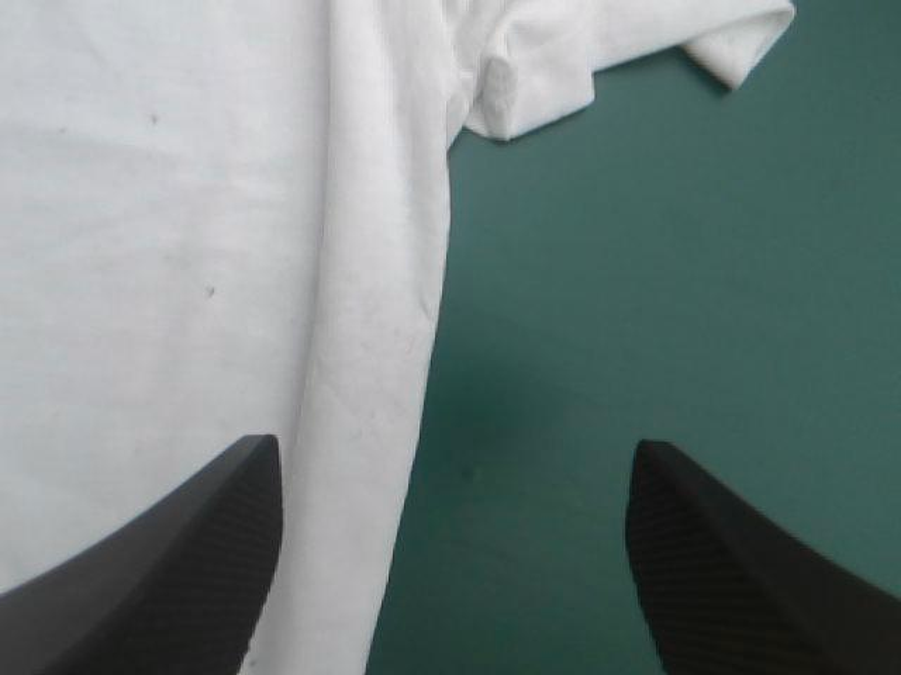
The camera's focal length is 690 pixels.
Give me the in-plane correction for aiming the gripper at the sleeve. Give it in mm. Reply in plain English.
=> To center the sleeve on the tool axis, the gripper moves 23 mm to the right and 69 mm up.
How far is the sleeve beyond where the jaws currently end, along the gripper axis? Give it in mm. Reply in plain English.
=> For the fingertips to be even with the sleeve, the arm must advance 124 mm.
Horizontal and vertical move so the jaws point at the T-shirt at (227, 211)? Give it in mm. Reply in plain English.
=> Pointing the fingers straight at the T-shirt calls for a shift of 68 mm to the left and 25 mm up.
How far does the hand have to reach forward to get level with the T-shirt? Give it in mm. Reply in plain English.
=> Along where the gripper points, the separation between its tips and the T-shirt is 103 mm.
